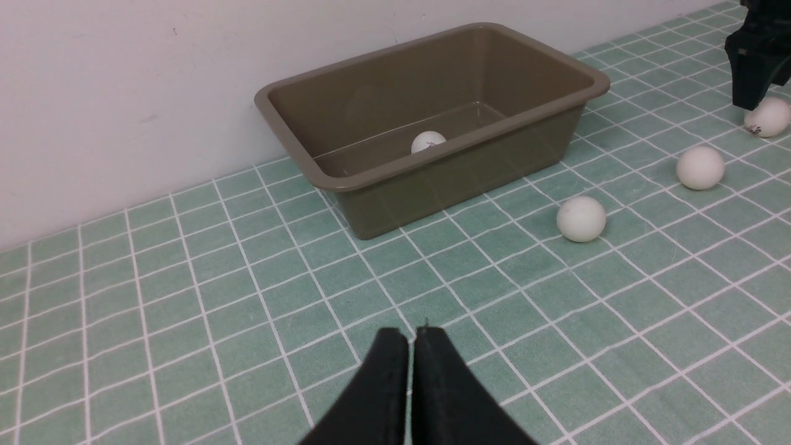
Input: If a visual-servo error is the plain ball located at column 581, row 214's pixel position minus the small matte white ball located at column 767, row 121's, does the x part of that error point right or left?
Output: left
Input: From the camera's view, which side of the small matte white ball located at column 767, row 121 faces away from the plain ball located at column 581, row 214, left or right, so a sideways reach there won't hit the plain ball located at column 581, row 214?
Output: right
